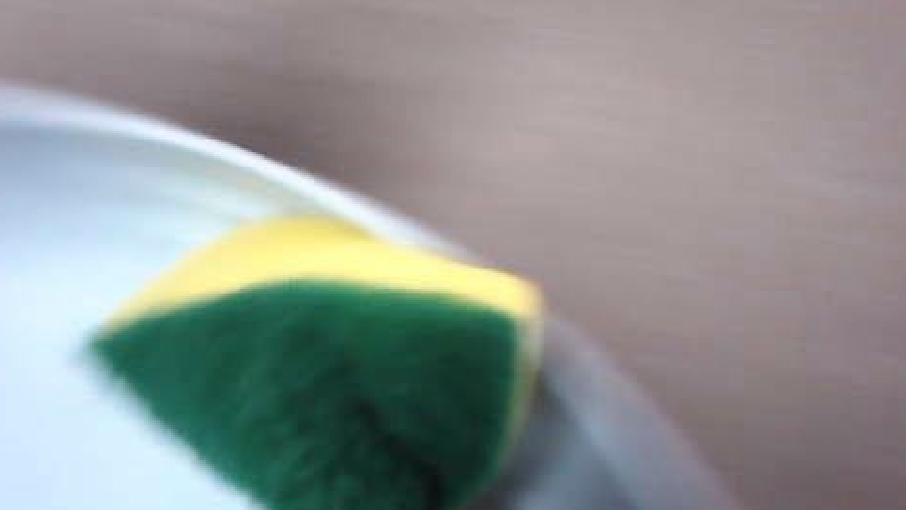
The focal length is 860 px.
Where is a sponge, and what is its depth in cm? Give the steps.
Pixel: (343, 368)
Opposite edges: (233, 481), (420, 252)
Size in the image = √((420 - 233)² + (481 - 252)²) = 296 px
Real size ≈ 4.5 cm
Depth = focal length × real size / size in the image = 860 × 4.5 / 296 = 13.1 cm
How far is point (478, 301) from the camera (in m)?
0.121
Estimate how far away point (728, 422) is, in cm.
28.8
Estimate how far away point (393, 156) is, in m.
0.320
